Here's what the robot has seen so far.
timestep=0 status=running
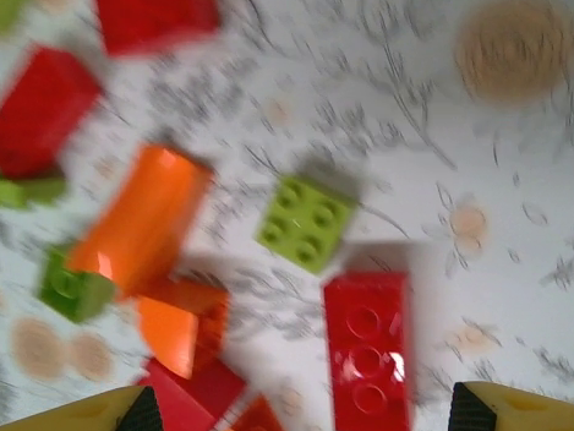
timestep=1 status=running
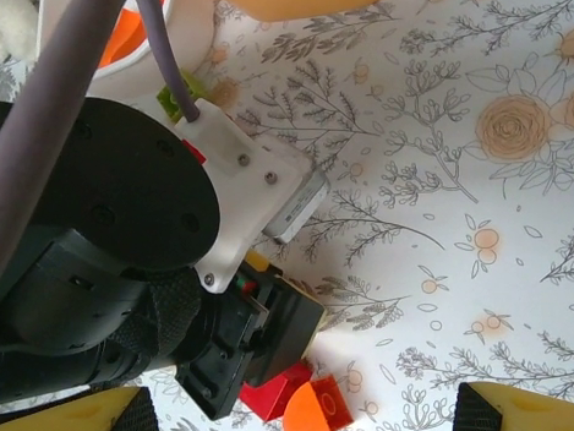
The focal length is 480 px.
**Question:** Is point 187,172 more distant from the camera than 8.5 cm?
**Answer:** yes

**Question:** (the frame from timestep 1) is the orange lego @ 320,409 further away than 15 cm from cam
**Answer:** yes

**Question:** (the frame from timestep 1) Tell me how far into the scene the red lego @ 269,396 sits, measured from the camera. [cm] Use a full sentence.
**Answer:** By my estimate, the red lego @ 269,396 is 28.6 cm from the camera.

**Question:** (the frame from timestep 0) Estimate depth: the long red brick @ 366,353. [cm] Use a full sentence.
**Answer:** In camera coordinates, the long red brick @ 366,353 has a depth of 18.4 cm.

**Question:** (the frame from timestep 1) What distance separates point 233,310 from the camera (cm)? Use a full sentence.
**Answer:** The distance between the lens and point 233,310 is 22.0 cm.

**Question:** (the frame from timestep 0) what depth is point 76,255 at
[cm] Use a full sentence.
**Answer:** The range from the camera to point 76,255 is 21.6 cm.

